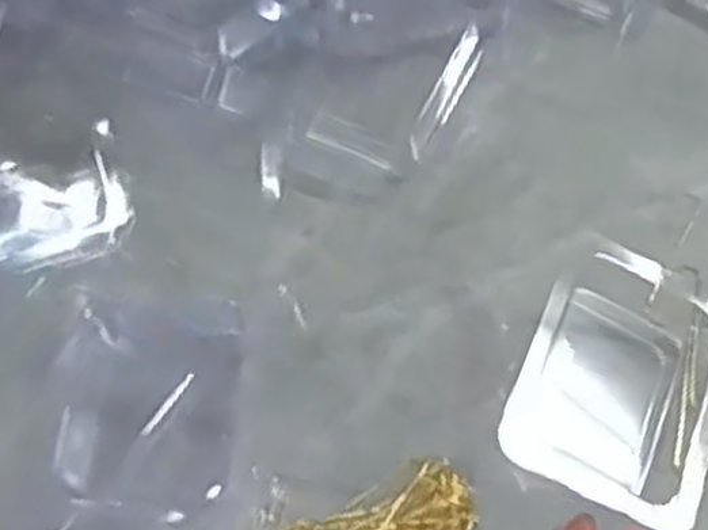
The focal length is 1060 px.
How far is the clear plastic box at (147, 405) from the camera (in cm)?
39.0
